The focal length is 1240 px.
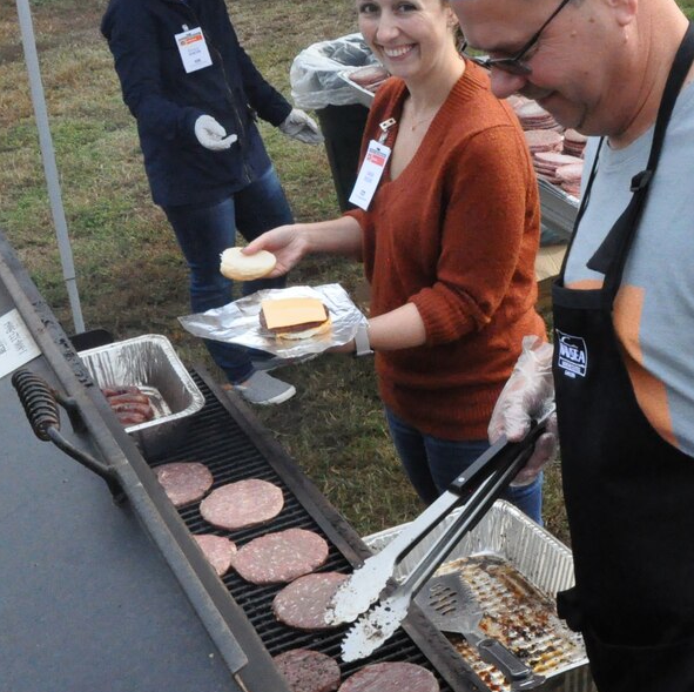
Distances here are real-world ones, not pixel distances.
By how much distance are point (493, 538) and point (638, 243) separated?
1832 mm

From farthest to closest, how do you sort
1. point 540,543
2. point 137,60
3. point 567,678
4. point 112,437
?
1. point 137,60
2. point 540,543
3. point 567,678
4. point 112,437

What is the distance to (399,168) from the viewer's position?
2867 millimetres

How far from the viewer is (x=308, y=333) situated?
2968mm

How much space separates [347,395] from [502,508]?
2.04m

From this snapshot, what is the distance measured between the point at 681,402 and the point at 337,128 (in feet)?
15.0

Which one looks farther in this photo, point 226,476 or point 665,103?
point 226,476

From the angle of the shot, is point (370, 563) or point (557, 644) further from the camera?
point (557, 644)

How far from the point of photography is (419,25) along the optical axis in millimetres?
2695

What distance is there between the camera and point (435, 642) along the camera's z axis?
7.91 ft

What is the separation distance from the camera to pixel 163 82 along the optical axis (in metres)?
4.78

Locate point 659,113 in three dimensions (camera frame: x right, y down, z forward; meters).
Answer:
(0.40, -0.29, 1.58)

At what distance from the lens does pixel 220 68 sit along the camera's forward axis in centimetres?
484

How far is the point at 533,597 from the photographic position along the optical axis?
300cm

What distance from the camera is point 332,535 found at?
2.75 metres

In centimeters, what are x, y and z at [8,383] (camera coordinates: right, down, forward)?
(-63, 7, 231)

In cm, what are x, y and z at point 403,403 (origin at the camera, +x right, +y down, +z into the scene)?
(14, 14, 304)

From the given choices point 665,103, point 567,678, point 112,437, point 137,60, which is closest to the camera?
point 665,103

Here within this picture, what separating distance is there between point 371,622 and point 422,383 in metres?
0.95

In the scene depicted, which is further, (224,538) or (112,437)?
(224,538)

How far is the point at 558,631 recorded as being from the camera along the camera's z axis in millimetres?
2855

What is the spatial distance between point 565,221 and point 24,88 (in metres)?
6.28

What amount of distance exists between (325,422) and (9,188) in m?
4.04
